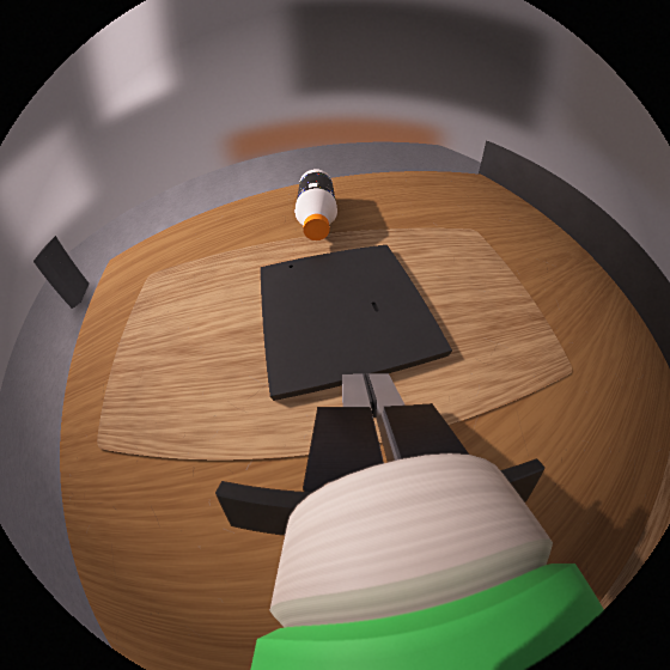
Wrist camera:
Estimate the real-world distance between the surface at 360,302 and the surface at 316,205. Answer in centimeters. 14
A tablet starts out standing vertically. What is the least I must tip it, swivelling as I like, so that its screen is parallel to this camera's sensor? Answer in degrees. 56
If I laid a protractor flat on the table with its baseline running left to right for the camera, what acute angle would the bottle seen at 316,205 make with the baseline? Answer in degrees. 86
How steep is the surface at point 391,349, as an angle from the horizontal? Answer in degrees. 0
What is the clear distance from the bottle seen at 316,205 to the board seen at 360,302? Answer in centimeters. 2
